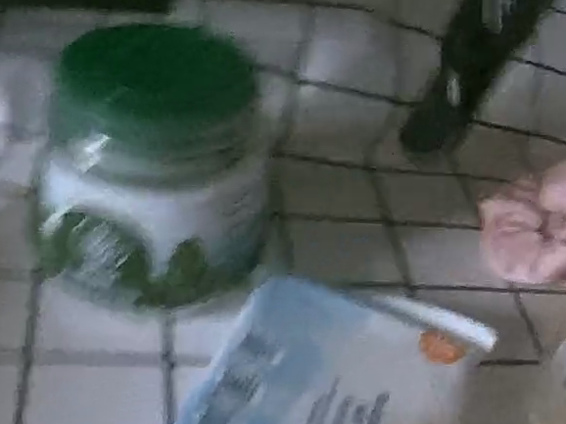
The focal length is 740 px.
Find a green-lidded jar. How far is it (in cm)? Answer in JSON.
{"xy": [156, 164], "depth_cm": 20.6}
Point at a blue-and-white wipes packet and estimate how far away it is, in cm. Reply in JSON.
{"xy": [318, 376], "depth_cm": 22.9}
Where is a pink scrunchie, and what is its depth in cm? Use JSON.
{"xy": [542, 234], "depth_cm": 29.0}
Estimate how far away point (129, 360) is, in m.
0.240
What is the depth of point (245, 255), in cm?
24.1
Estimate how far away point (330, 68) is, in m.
0.317
